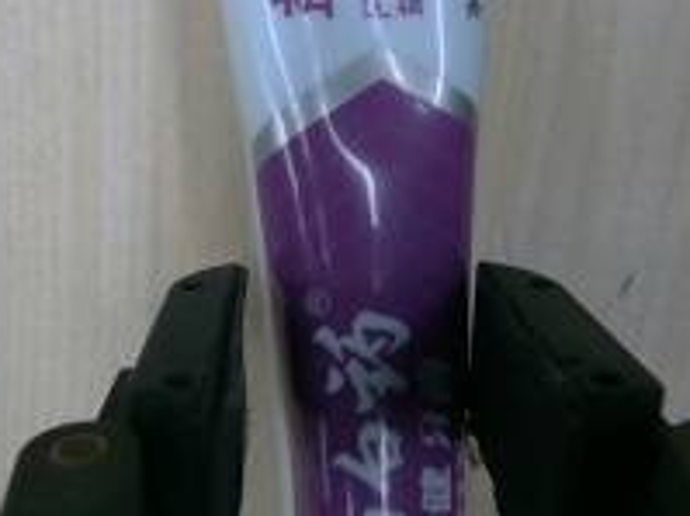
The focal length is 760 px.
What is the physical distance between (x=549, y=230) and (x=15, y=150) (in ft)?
0.288

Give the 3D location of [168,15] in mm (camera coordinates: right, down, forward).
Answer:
(-27, -37, 113)

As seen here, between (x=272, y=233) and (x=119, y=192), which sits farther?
(x=119, y=192)

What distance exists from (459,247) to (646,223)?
0.188ft

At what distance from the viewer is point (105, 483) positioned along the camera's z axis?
0.059 metres

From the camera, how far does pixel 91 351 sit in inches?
4.85

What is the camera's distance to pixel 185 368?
0.070 meters

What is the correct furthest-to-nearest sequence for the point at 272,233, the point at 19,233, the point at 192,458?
the point at 19,233 → the point at 272,233 → the point at 192,458

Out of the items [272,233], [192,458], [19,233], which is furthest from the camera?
[19,233]

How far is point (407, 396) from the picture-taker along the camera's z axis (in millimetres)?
94

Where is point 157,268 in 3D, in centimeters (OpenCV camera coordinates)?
(-3.1, 0.2, 12.1)

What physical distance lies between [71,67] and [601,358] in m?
0.086

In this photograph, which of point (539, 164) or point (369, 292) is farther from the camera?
point (539, 164)

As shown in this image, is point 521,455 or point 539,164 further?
point 539,164

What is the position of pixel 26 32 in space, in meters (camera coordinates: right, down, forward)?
(-0.048, -0.034, 0.111)

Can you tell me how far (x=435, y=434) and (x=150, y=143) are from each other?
0.203 ft

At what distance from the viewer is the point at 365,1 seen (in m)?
0.094

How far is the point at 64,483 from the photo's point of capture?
0.058 m

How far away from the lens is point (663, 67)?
125 mm

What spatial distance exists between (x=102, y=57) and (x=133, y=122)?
11mm

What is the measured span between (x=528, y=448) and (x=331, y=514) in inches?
1.43

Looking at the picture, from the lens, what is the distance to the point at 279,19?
82 mm

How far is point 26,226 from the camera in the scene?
0.117 m
